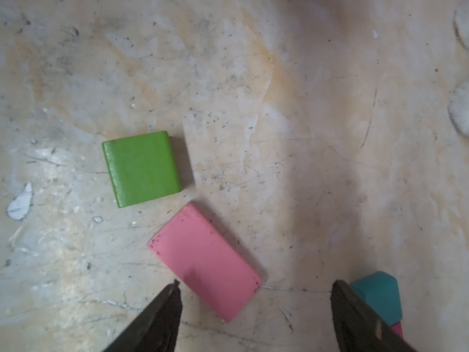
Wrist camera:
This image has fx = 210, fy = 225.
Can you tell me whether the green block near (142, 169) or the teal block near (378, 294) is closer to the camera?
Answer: The green block is closer.
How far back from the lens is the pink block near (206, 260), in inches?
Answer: It's about 4.3 in away.
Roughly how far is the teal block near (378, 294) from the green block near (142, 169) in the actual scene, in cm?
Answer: It comes to 16.7 cm.
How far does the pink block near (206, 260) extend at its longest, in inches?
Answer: around 2.4 in
